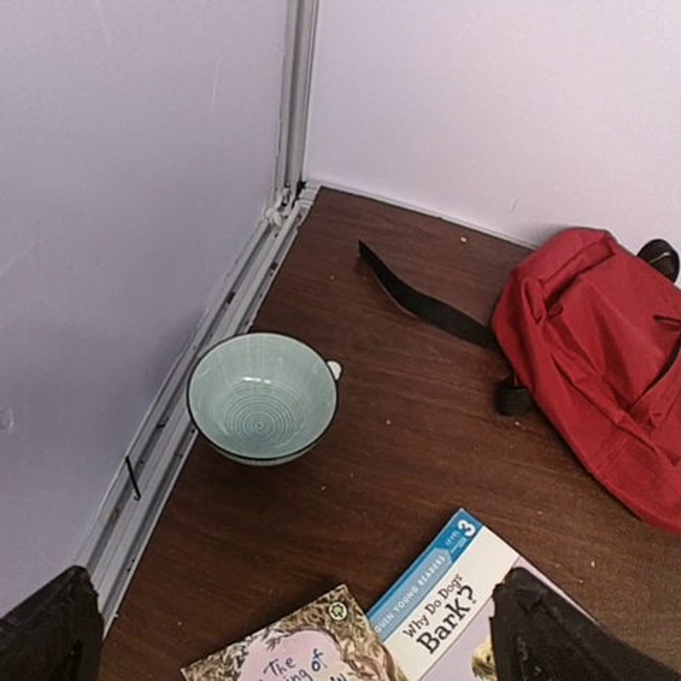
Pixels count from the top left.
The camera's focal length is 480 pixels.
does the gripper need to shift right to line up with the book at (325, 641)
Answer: Yes
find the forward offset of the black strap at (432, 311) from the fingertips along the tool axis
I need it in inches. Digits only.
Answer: 15.8
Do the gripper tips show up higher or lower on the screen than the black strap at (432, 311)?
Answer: Lower
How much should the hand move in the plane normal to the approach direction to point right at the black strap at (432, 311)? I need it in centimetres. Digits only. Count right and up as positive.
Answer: [14.3, -7.3]
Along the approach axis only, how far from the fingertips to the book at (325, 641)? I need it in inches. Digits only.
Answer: 4.6
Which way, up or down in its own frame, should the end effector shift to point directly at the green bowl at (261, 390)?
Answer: down
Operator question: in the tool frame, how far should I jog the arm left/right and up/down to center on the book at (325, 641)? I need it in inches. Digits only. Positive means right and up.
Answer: [0.8, -8.2]
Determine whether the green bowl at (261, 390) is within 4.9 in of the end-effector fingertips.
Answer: No
